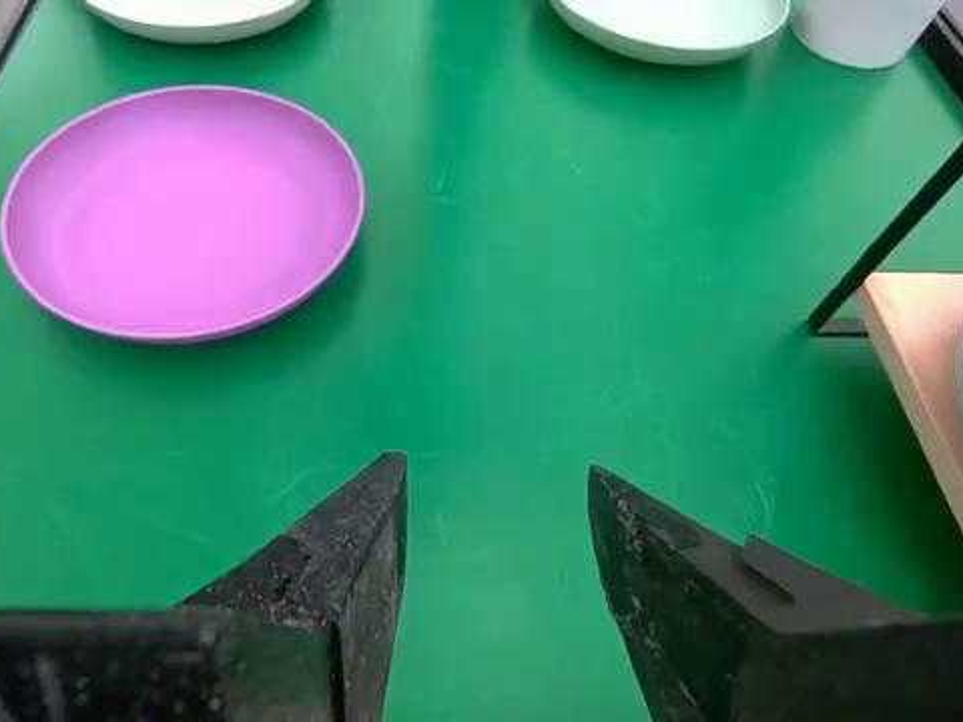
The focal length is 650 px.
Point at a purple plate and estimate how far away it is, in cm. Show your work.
Pixel: (179, 217)
Opposite edges: (3, 214), (362, 214)
Size in the image = 362 - 3 = 359 px
Actual size ≈ 18.7 cm
Distance from the camera = focal length * actual size / size in the image = 650 * 18.7 / 359 = 33.9 cm
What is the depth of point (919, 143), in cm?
45.6
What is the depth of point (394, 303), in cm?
35.5
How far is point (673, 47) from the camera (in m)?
0.457
